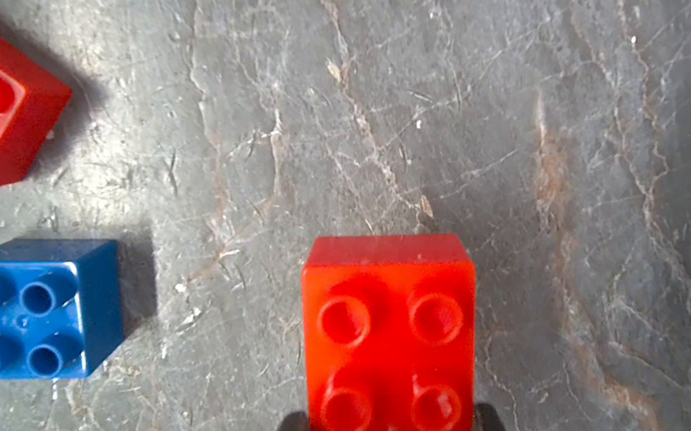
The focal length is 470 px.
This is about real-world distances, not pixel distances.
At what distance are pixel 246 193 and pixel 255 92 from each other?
1.12 inches

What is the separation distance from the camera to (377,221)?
0.473 ft

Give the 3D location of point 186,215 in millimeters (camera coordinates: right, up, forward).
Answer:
(-47, 1, 147)

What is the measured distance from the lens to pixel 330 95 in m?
0.137

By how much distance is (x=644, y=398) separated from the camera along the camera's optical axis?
6.04 inches

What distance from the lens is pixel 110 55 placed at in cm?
13.7

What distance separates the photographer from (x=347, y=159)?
0.461 ft

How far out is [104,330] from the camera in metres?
0.145

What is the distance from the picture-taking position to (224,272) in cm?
15.0

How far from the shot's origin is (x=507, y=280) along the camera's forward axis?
14.6 centimetres

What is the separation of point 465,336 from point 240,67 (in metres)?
0.095

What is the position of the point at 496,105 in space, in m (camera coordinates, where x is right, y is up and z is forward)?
(0.045, 0.031, 0.135)

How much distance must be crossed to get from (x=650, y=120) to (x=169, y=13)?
0.475 ft

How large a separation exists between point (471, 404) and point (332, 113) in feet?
0.274

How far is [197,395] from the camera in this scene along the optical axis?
0.524ft

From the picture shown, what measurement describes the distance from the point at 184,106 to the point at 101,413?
0.097 m

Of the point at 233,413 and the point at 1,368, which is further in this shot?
the point at 233,413

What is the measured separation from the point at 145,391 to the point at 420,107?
12.2cm

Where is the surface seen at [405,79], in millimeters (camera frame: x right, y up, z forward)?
(18, 38, 134)

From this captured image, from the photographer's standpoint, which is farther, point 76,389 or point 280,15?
point 76,389
